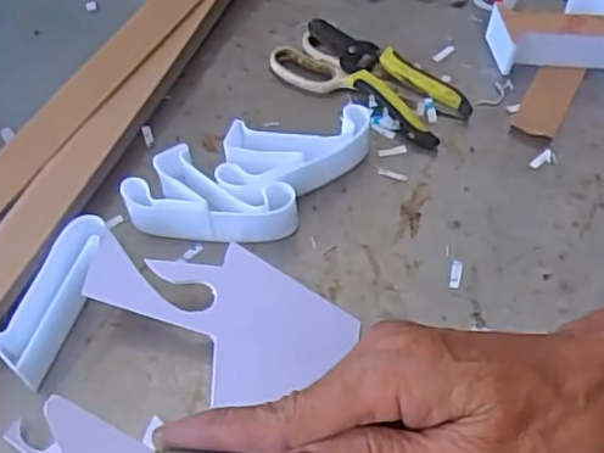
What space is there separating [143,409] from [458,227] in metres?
0.286

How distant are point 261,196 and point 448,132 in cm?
18.9

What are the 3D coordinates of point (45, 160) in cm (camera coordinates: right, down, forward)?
(-22.1, -5.7, 61.2)

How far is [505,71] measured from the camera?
67.4 centimetres

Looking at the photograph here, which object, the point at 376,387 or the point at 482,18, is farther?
the point at 482,18

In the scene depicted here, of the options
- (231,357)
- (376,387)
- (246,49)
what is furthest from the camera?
(246,49)

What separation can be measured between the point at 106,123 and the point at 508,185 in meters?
0.355

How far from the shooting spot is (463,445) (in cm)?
22.3

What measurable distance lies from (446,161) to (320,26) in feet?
0.606

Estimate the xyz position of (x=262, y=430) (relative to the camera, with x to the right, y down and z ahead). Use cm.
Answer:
(-1.3, 6.7, 23.6)

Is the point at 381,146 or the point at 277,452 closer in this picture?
the point at 277,452

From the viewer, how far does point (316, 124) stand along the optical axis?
665mm

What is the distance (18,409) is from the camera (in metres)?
0.513

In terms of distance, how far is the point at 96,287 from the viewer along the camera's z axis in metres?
0.519

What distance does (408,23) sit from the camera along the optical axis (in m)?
0.723

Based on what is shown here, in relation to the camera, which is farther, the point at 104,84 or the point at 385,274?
the point at 104,84

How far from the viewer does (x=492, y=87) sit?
66.9 cm

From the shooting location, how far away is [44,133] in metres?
0.615

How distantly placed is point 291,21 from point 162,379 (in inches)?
15.39

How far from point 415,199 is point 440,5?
0.248 metres

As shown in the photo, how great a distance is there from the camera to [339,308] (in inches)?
21.26

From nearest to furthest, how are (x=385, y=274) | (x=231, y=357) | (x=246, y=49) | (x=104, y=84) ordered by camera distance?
(x=231, y=357) < (x=385, y=274) < (x=104, y=84) < (x=246, y=49)

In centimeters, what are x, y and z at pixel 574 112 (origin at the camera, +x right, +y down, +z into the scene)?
(24.8, -10.4, 65.3)
